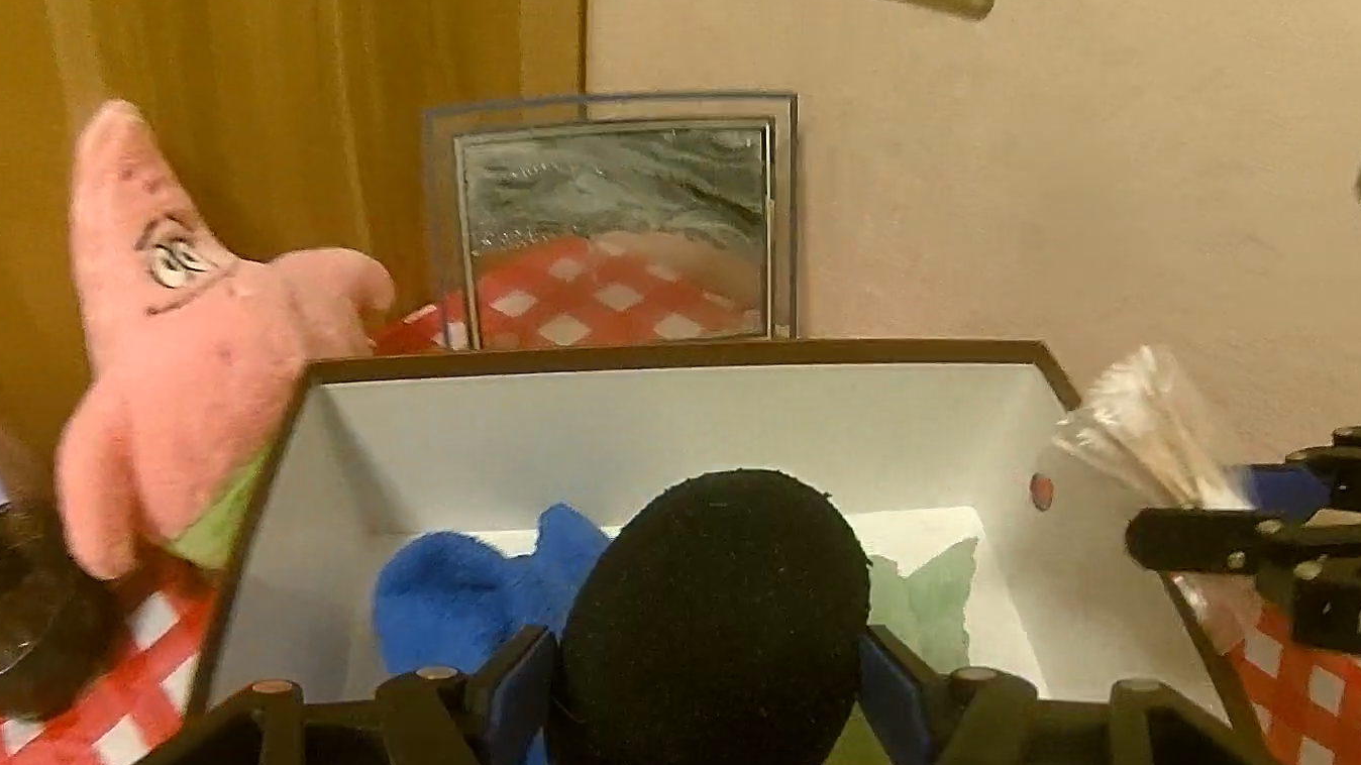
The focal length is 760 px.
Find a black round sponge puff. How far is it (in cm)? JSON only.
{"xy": [708, 647], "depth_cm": 13.0}
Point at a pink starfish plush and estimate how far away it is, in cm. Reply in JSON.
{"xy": [203, 337], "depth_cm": 27.9}
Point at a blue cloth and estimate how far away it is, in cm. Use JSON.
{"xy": [450, 597], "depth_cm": 25.8}
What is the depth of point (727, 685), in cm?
12.8
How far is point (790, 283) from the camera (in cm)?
45.9
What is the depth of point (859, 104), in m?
0.41
